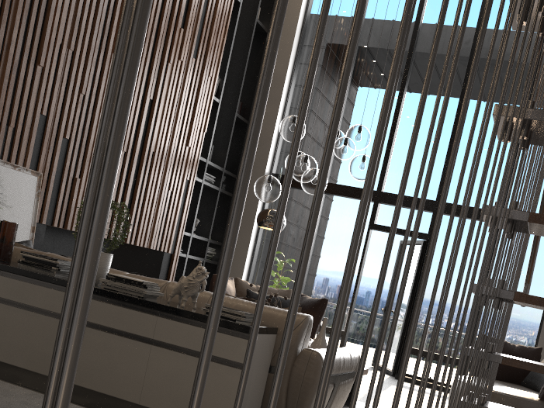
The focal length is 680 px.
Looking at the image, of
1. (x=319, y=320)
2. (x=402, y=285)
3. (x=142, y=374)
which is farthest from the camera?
(x=319, y=320)

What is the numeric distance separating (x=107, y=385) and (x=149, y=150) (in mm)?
4496

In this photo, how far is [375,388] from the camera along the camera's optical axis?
7496 millimetres

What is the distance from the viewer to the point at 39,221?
657 cm

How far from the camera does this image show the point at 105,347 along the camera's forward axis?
154 inches

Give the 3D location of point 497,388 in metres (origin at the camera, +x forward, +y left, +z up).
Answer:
(6.56, -2.27, -1.83)

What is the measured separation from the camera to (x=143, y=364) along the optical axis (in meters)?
3.80

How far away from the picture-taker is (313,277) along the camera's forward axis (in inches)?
393

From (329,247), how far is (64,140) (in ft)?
14.6

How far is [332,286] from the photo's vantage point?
9850 mm

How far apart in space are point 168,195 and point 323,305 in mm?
2336

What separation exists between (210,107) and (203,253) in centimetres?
208

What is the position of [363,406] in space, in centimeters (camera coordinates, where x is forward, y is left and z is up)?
(596, -83, -183)

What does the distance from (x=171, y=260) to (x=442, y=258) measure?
7.96 metres

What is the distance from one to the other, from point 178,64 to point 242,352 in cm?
535

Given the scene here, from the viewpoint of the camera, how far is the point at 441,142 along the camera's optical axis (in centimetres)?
966

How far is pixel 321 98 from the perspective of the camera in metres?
10.5

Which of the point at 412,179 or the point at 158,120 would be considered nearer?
the point at 158,120

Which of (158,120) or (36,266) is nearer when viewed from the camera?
(36,266)

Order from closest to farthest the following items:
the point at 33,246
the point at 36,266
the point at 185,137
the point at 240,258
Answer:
the point at 36,266
the point at 33,246
the point at 185,137
the point at 240,258

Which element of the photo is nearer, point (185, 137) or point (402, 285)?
point (402, 285)

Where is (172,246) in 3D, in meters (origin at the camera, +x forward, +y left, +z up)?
(8.76, 1.26, -0.54)

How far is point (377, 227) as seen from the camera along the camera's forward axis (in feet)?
31.7
